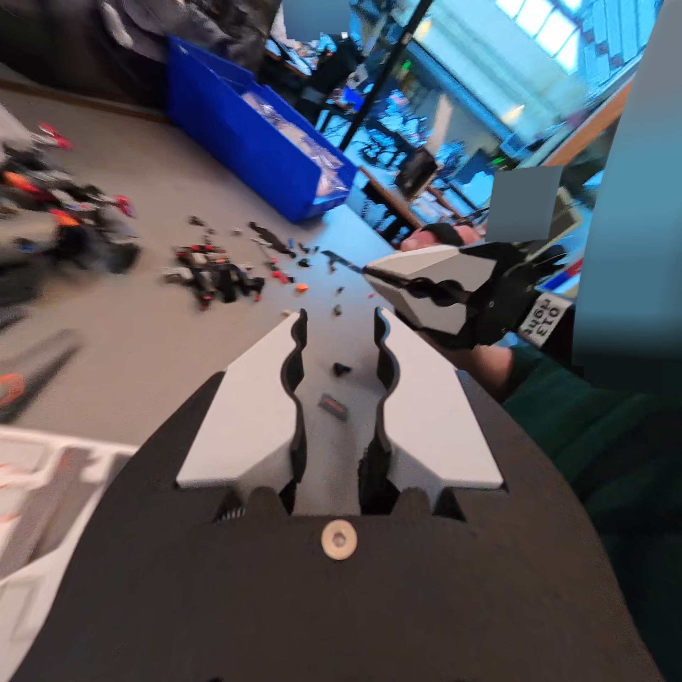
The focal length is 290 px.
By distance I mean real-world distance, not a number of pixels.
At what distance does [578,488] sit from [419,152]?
82.40 inches

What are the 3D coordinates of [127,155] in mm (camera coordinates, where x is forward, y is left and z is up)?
(351, 262, 227)

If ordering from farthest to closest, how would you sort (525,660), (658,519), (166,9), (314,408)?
(166,9) > (314,408) > (658,519) > (525,660)

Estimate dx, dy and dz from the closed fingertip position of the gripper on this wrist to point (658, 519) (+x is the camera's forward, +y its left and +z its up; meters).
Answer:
(0.022, -0.192, -0.123)

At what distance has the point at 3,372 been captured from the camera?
6.04 inches

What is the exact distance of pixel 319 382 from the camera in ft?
0.995

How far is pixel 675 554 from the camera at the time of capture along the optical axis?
158 millimetres

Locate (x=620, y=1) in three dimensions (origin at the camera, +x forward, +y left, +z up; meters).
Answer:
(3.449, -3.364, 4.096)

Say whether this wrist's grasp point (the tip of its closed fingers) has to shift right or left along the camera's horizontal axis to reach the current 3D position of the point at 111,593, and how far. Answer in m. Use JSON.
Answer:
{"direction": "left", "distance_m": 0.037}

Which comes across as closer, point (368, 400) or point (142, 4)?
point (368, 400)

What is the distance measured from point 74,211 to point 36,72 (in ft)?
0.907

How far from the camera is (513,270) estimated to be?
0.218 metres

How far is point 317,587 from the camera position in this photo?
4.4 centimetres

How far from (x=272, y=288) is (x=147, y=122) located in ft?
1.103

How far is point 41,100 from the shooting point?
32.2 cm

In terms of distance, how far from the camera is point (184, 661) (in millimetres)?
38

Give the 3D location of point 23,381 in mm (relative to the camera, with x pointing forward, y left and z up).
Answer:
(158, 175, -22)

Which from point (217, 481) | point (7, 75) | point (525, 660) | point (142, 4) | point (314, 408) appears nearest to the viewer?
point (525, 660)

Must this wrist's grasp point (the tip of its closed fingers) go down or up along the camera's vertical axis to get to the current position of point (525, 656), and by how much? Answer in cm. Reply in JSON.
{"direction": "down", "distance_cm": 5.7}

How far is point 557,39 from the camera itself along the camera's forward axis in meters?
4.301

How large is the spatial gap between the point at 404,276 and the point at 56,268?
0.259 metres

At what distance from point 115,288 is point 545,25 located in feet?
22.872

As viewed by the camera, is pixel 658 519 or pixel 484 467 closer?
pixel 484 467

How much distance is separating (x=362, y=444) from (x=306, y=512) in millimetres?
89

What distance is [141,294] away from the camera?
245mm

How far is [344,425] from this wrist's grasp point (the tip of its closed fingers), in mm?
168
